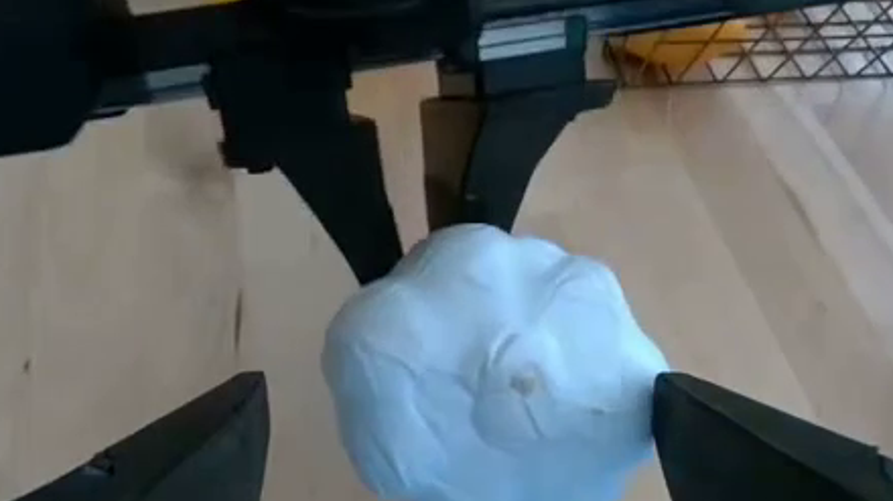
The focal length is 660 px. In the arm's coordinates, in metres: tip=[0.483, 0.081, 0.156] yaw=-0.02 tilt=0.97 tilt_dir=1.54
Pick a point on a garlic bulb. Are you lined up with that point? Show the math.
Garlic bulb: pixel (494, 382)
Going straight down, the gripper lands at: (458, 406)
Gap right in the picture ≈ 0.005 m
Gap up in the picture ≈ 0.001 m
Picture right, in the arm's axes = (cos(yaw), sin(yaw)) = (cos(-0.02), sin(-0.02)) = (1.000, -0.020)
Picture up, in the arm's axes = (-sin(yaw), cos(yaw)) = (0.020, 1.000)
Move = gap right · picture right + gap up · picture up = 0.005 · (1.000, -0.020) + 0.001 · (0.020, 1.000) = (0.005, 0.001) m
Target = tip + move = (0.483, 0.081) + (0.005, 0.001) = (0.488, 0.082) m
Distance to move = √(0.005² + 0.001²) = 0.005 m
Lined up (within 0.02 m)? 0.005 < 0.02, so yes
